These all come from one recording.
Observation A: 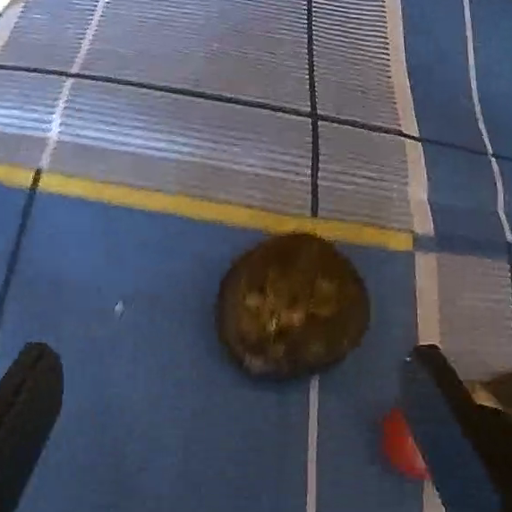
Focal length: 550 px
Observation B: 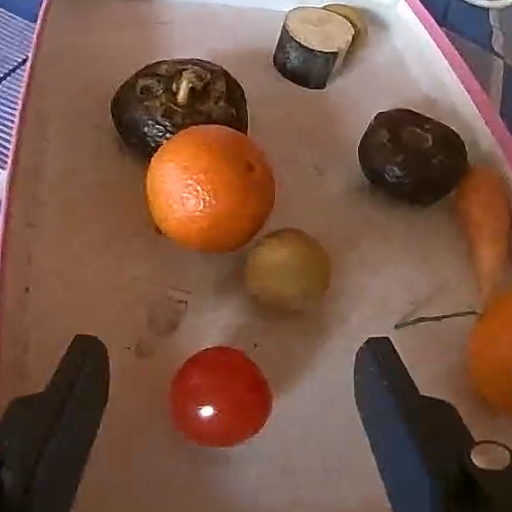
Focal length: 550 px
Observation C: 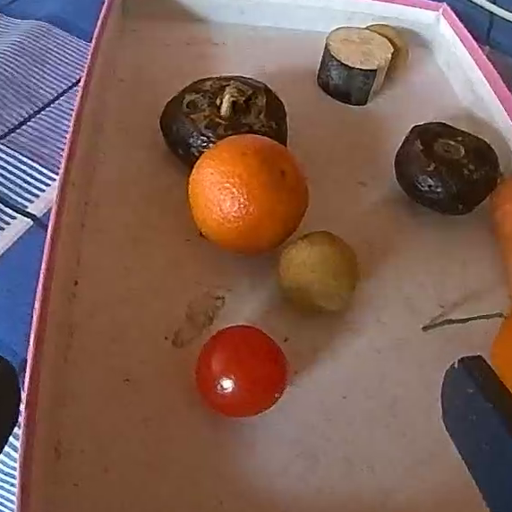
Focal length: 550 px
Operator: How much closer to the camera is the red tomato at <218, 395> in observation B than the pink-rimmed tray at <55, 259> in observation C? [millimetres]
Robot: 29
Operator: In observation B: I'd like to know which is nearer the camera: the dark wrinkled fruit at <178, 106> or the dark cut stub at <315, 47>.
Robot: dark wrinkled fruit
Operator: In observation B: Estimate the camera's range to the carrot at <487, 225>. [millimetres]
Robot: 191
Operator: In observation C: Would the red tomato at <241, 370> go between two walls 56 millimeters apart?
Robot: yes
